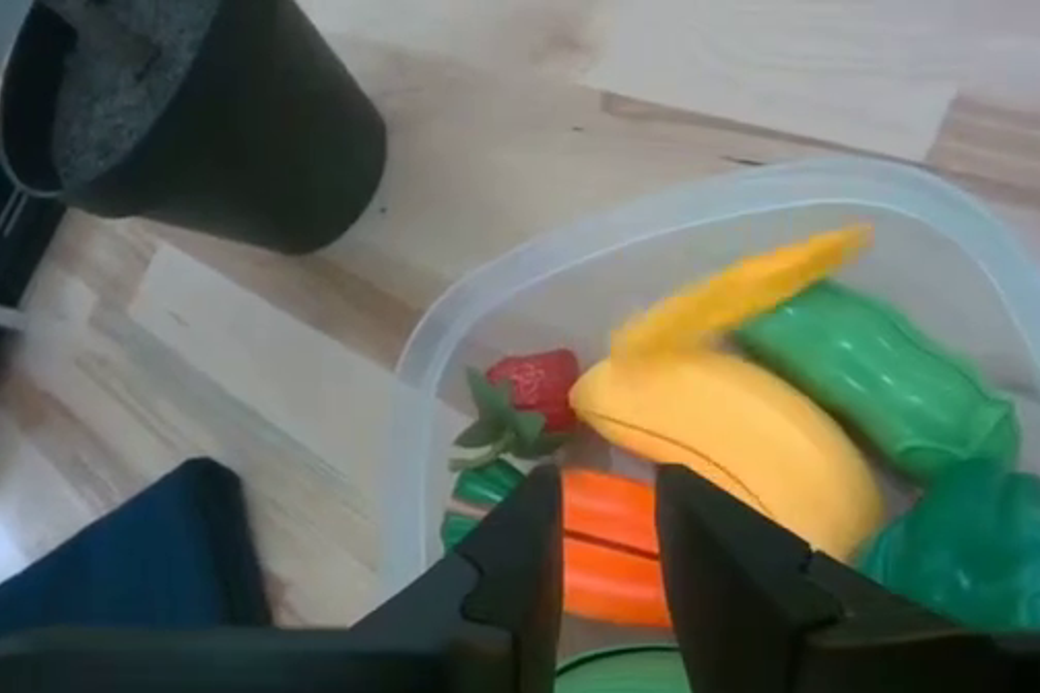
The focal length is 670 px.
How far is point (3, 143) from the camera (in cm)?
23.6
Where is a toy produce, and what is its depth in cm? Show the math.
Location: (840, 343)
Endpoints: (786, 303), (988, 457)
Size in the image = √((988 - 786)² + (457 - 303)²) = 254 px
Real size ≈ 5.6 cm
Depth = focal length · real size / size in the image = 670 · 5.6 / 254 = 14.8 cm
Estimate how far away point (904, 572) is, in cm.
12.2
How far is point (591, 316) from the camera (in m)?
0.208
